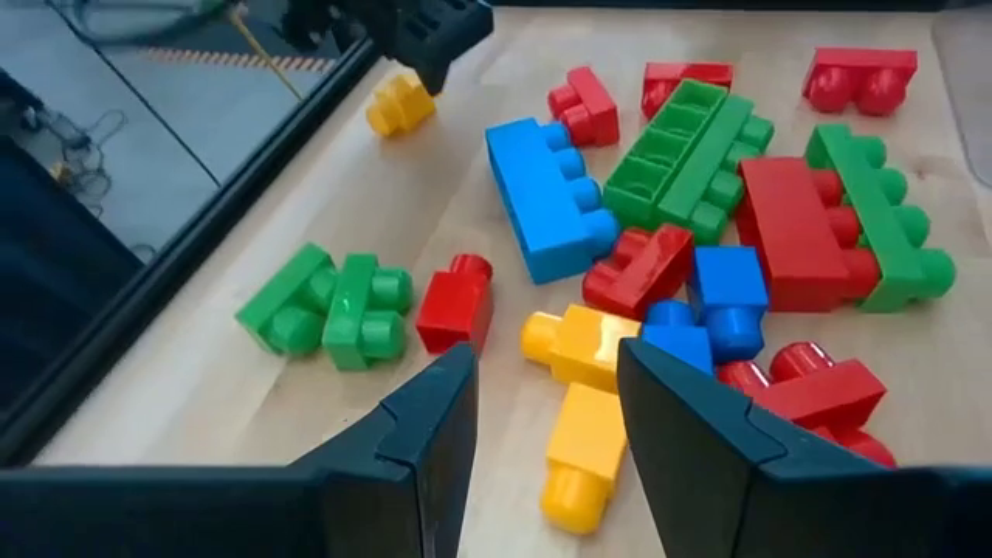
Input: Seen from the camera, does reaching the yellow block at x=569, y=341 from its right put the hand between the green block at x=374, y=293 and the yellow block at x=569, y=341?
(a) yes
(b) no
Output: b
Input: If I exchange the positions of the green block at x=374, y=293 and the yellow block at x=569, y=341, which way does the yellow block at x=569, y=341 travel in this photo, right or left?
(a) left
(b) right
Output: a
